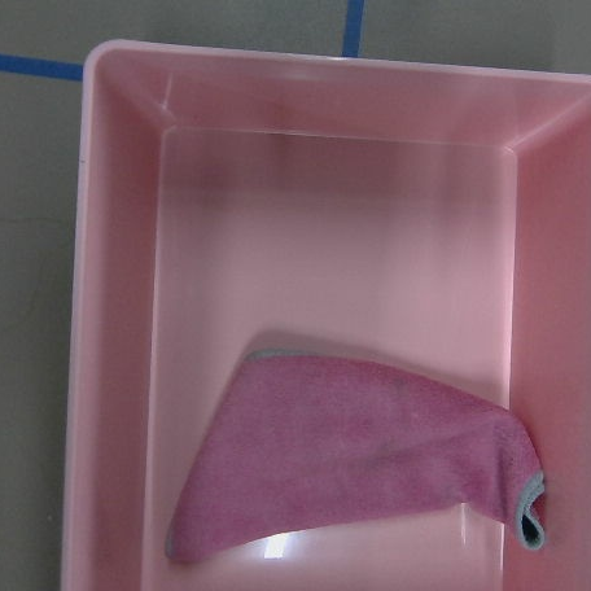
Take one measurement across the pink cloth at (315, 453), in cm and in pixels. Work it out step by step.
Actual size ~ 19.3 cm
Edges: (197, 457), (532, 446)
Size in pixels = sqrt((532 - 197)**2 + (457 - 446)**2) = 335 px
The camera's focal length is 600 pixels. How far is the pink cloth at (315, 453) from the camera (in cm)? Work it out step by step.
Distance = focal length * actual size / size in pixels = 600 * 19.3 / 335 = 34.6 cm
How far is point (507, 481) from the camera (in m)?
0.342
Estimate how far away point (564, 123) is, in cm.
31.9
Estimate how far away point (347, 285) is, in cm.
37.2
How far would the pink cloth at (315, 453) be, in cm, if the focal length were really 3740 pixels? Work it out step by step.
Distance = focal length * actual size / size in pixels = 3740 * 19.3 / 335 = 215.5 cm
